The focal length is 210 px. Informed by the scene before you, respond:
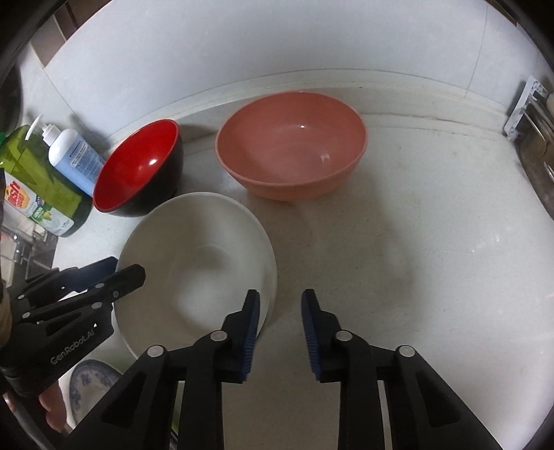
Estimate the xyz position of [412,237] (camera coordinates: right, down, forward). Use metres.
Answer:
(0.112, 0.000, 0.157)

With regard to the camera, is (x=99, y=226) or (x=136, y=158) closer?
(x=136, y=158)

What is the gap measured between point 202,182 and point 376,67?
0.807 ft

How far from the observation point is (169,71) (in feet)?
0.526

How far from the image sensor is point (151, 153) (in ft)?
0.667

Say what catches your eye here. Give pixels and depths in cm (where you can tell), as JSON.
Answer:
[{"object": "blue-patterned plate", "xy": [90, 380]}, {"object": "sink", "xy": [20, 249]}, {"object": "white bowl", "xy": [197, 255], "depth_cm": 17.2}]

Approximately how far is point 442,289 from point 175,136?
10.95 inches

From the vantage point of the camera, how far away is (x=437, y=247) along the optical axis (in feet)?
0.492

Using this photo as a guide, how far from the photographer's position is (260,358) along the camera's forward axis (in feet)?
0.455

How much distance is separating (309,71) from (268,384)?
0.303 m

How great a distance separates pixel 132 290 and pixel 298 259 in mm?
130

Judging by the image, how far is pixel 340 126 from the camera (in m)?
0.170

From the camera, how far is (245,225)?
13.4 cm

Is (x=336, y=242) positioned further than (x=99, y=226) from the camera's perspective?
No

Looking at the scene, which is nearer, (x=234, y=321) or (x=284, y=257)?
(x=234, y=321)

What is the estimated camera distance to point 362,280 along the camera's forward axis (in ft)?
0.496

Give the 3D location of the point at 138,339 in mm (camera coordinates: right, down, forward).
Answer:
(-100, 72, 113)

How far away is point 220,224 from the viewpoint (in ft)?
0.492
